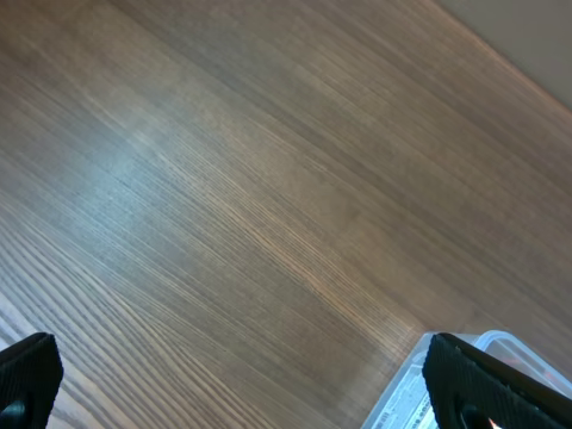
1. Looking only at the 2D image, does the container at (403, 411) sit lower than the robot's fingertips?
yes
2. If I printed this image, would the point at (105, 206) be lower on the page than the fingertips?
no
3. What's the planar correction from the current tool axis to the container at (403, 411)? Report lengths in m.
right: 0.154, down: 0.268
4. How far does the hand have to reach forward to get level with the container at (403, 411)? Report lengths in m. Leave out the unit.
0.184
